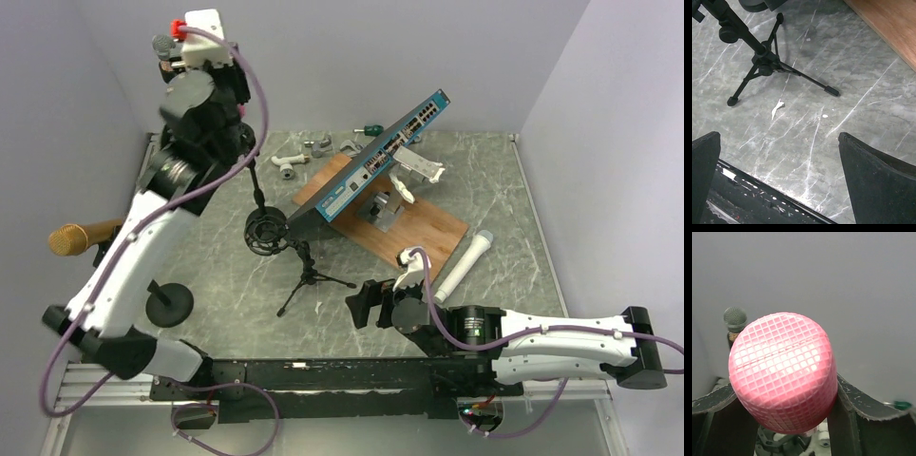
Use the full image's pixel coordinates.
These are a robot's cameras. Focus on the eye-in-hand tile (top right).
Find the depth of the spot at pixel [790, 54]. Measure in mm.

I'd estimate 363 millimeters.

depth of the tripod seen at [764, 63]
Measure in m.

Its depth is about 0.302 meters.

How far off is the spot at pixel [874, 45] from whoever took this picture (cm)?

Somewhere near 32.1 centimeters.

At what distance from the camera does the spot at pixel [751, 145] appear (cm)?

Close to 34.2 centimeters.

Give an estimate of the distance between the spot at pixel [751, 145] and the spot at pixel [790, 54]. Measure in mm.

Looks like 176 millimeters.

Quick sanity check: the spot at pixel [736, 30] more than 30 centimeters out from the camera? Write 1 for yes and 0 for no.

0

